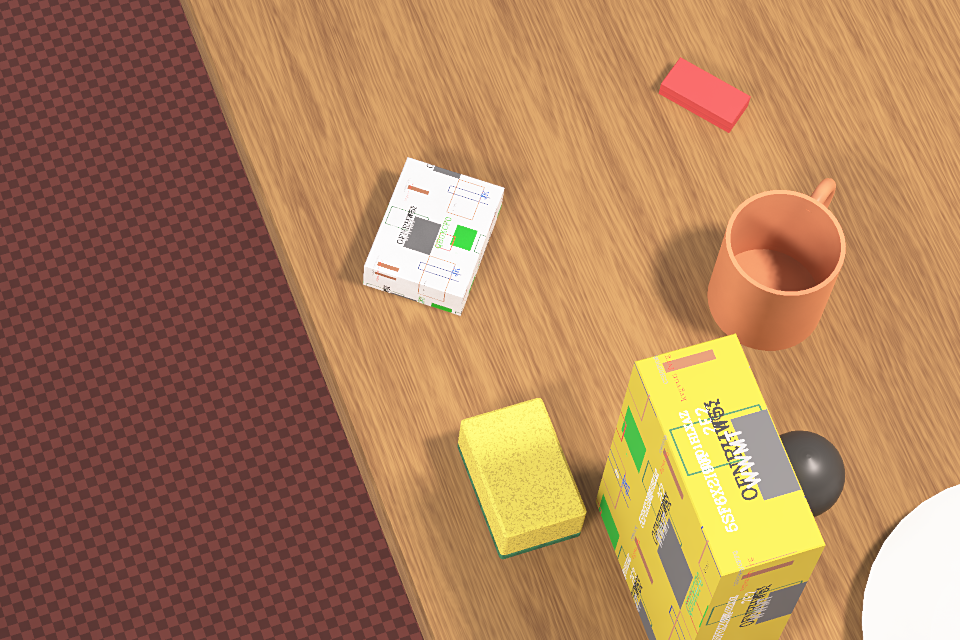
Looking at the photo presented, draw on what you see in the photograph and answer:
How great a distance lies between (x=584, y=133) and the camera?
1.786 meters

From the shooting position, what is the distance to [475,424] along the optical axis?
1635mm

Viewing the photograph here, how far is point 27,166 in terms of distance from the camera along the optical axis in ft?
9.049

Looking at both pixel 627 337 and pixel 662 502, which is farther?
pixel 627 337

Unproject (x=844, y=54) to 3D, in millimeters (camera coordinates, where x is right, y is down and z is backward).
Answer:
(259, -189, -1831)

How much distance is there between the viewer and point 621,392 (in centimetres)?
169.6

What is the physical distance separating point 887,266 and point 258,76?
45.2 centimetres

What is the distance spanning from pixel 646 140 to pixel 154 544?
3.163 feet

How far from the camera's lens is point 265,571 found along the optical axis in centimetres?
256.6

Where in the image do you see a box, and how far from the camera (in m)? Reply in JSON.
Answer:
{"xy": [705, 500], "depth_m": 1.441}

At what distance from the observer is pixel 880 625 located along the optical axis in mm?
1615

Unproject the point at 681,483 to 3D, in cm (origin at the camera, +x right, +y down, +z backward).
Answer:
(11.3, 9.2, -145.0)

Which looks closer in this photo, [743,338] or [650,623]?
[650,623]

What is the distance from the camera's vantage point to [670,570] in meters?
1.523

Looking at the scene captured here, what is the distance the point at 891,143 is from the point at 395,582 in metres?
0.938

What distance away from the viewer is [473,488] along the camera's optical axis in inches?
65.14

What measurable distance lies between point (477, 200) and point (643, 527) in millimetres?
282

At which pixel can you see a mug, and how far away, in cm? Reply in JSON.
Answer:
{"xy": [780, 259], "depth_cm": 174.6}

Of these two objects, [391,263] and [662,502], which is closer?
[662,502]
